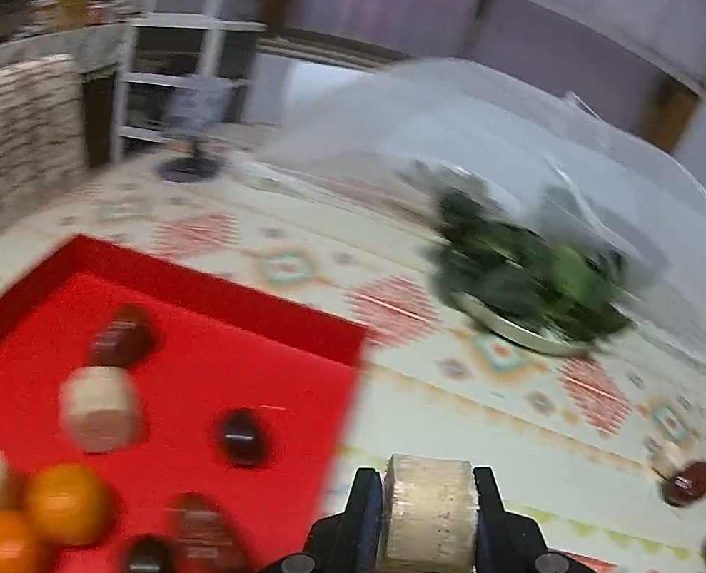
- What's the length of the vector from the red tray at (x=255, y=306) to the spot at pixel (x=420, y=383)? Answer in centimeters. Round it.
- 12 centimeters
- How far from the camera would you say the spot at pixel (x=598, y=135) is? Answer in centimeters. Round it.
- 47 centimeters
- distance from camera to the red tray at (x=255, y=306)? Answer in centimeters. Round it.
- 27 centimeters
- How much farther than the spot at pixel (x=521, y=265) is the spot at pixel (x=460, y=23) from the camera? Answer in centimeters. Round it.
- 97 centimeters
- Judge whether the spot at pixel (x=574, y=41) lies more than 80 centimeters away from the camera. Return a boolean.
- true
